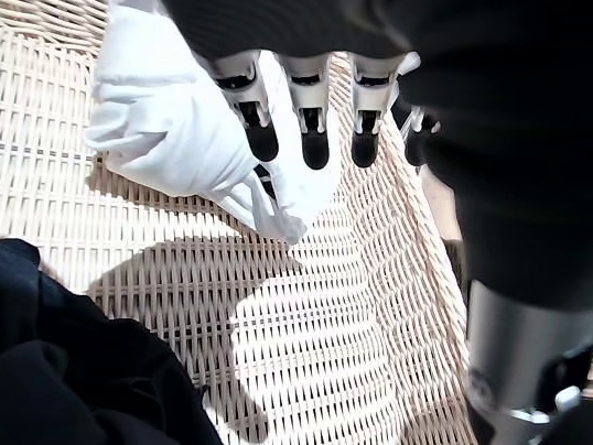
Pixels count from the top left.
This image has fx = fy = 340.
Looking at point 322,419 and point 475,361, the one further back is point 322,419.
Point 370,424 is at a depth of 25 centimeters.
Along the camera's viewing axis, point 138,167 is 23 centimeters out.
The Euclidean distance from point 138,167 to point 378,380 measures 24 centimeters.
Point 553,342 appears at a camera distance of 6 centimeters.
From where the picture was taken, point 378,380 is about 27 centimeters away.
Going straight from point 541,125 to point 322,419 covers 25 centimeters.
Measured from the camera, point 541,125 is 5 centimeters away.
